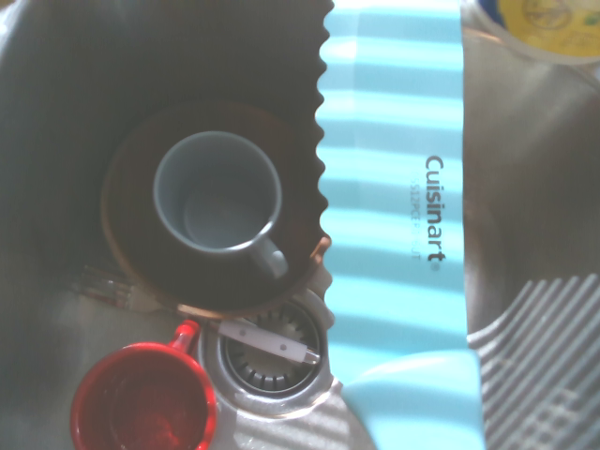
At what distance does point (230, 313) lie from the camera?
1.390 ft

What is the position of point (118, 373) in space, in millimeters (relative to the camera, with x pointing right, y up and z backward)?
(-129, -109, -403)

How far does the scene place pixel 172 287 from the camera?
0.425 meters

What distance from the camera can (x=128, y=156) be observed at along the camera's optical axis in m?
0.446

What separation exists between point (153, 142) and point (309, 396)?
9.19 inches

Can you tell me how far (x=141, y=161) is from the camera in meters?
0.447

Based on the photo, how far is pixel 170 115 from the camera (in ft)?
1.496

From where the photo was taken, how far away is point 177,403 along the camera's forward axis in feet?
1.365

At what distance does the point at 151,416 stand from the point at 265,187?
0.608 ft

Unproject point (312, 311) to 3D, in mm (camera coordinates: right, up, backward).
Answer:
(9, -74, -454)

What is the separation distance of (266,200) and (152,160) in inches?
3.83

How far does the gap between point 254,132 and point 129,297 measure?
163 millimetres

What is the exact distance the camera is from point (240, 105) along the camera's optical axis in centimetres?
46.2

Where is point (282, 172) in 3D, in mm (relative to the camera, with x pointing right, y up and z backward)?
(-15, 37, -454)

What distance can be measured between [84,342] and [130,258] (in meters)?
0.075

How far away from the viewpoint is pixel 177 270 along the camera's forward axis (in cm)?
43.0

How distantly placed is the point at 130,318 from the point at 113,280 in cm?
3.3

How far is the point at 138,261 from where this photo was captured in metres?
0.428
